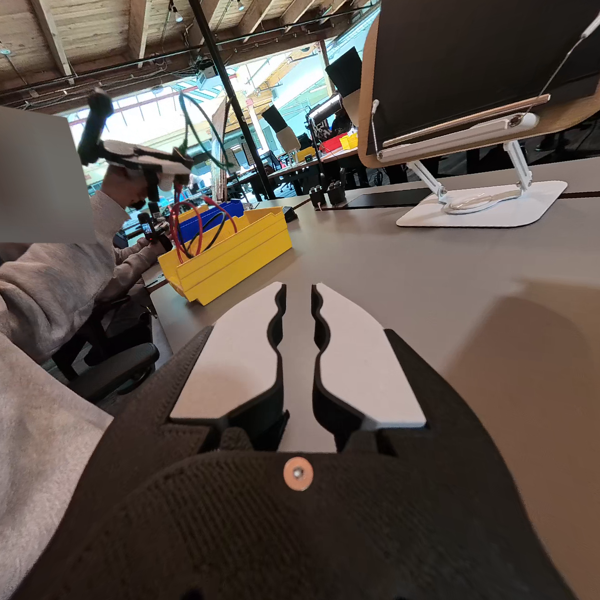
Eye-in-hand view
Prompt: Determine whether the spot at pixel (374, 284) or the spot at pixel (259, 431) is closer to the camera.
Response: spot at pixel (259, 431)

Prompt: Depth of the spot at pixel (247, 377) from the viewer (inches)? Just the number.
Response: 3.0

Prompt: does the spot at pixel (46, 49) sit closer to the lens than the spot at pixel (352, 427) does
Response: no

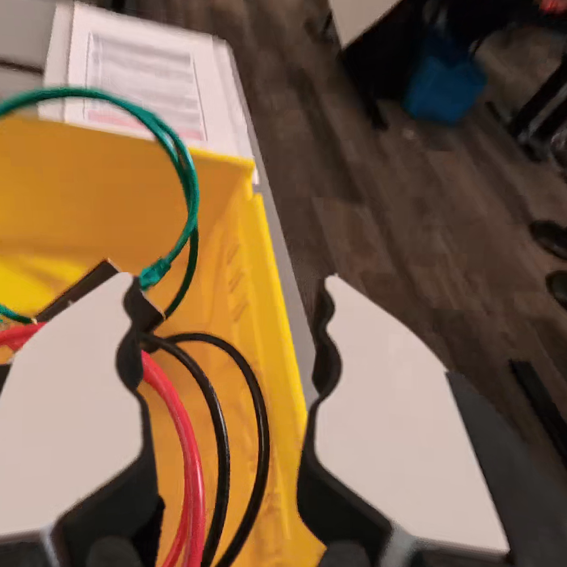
Prompt: Determine whether the spot at pixel (503, 117) or the spot at pixel (126, 76) is closer to the camera.
Response: spot at pixel (126, 76)

Prompt: Depth of the spot at pixel (376, 405) from the viewer (inches)? Just the number.
Response: 3.4

Prompt: does the spot at pixel (403, 282) sit closer to the lens than the spot at pixel (413, 151) does
Response: yes

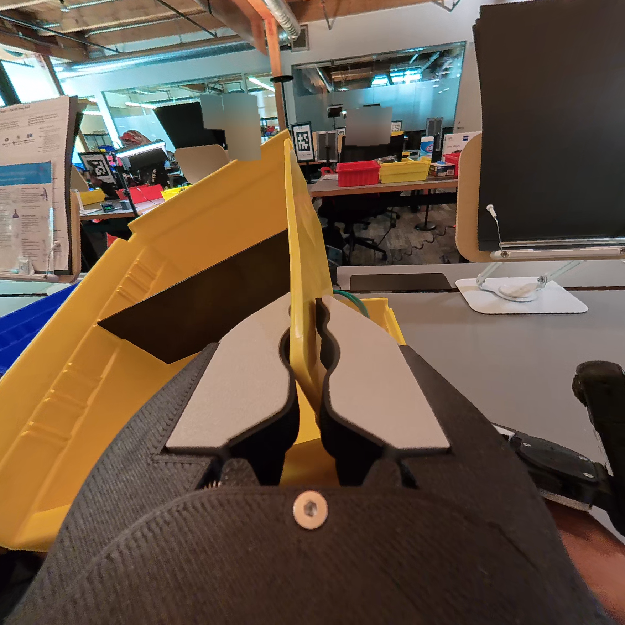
Prompt: Determine whether the spot at pixel (20, 361) or the spot at pixel (394, 246) is closer to the camera.
Response: spot at pixel (20, 361)

Prompt: Depth of the spot at pixel (202, 161) from the viewer (inches)? Just the number.
Response: 72.5

Prompt: does the spot at pixel (550, 485) sit closer to the lens than the spot at pixel (18, 470) does
Response: no

